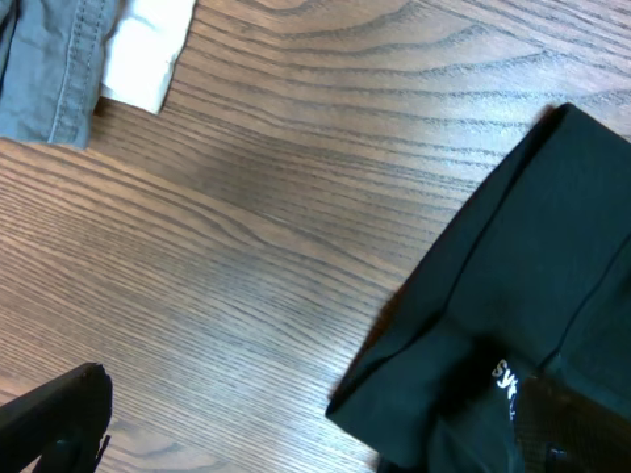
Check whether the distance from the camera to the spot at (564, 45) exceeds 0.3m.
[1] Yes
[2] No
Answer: 2
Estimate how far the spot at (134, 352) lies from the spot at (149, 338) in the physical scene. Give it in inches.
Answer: 0.6in.
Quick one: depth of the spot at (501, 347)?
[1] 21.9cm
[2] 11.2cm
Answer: 1
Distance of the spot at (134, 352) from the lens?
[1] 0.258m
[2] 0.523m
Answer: 1
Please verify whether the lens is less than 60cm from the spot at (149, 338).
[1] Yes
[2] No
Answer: 1
